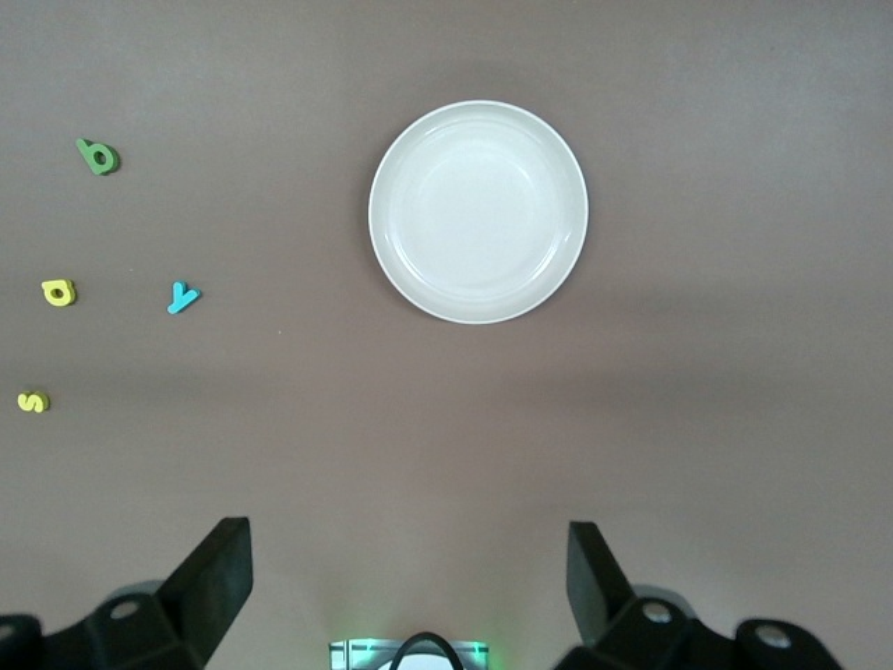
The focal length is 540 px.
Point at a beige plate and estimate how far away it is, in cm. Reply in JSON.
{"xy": [479, 212], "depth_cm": 50.4}
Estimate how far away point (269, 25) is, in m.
0.457
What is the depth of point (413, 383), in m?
0.560
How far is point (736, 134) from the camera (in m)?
0.492
